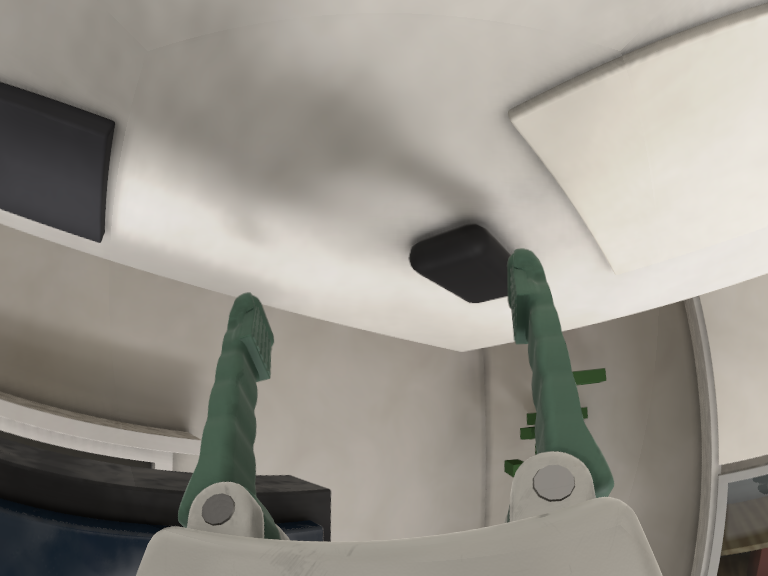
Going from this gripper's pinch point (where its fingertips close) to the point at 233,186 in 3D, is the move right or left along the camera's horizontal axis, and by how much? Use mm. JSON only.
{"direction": "left", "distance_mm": 86}

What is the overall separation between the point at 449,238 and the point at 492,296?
83mm

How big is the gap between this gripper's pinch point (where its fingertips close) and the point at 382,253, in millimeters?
90

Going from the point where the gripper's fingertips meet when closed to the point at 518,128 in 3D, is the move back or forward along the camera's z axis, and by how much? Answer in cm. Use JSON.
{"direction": "back", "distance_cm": 4.7}

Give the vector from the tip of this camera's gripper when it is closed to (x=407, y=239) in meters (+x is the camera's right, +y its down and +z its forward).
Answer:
(0.016, -0.039, 0.064)

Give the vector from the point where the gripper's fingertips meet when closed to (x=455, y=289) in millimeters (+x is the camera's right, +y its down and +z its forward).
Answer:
(53, -4, 82)

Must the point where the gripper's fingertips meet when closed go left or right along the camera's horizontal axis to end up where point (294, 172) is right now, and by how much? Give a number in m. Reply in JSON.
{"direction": "left", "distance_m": 0.047}

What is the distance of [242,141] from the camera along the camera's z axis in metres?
0.149

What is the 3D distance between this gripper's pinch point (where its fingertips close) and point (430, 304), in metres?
0.200

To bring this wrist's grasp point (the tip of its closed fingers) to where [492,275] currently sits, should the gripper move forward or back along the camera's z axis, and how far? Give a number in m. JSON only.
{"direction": "forward", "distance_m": 0.056}

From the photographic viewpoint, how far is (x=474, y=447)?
1543 millimetres

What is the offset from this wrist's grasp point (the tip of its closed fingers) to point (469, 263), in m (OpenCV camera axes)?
(0.054, -0.021, 0.039)

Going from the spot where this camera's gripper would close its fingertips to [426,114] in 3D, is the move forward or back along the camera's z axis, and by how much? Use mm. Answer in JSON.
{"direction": "back", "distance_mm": 41}

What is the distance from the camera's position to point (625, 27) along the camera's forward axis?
80 millimetres

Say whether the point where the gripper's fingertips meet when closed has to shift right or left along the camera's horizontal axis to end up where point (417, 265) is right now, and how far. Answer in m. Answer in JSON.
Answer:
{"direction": "right", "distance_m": 0.022}

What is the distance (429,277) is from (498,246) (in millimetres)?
52

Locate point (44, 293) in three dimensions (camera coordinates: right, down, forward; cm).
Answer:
(-83.2, 1.3, 57.1)

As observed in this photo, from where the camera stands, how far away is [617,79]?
96 millimetres

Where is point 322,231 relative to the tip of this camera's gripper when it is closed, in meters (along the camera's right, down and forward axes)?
(-0.042, -0.043, 0.054)
